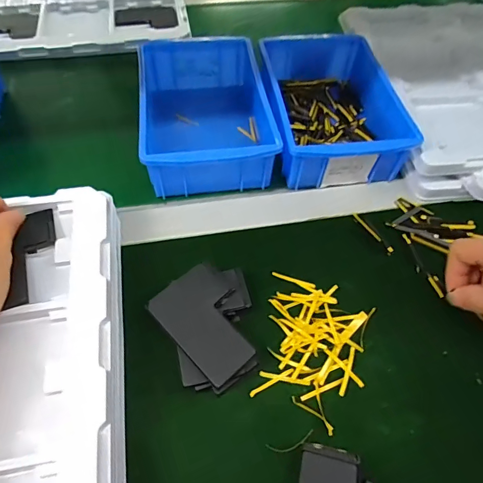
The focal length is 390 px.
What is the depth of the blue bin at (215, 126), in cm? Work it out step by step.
Edge pixels: (210, 37), (210, 193)
True span ≈ 17.7 cm
Apparent span = 193 − 37 = 156 px
Distance = focal length × true span ÷ apparent span = 390 × 17.7 ÷ 156 = 44.2 cm
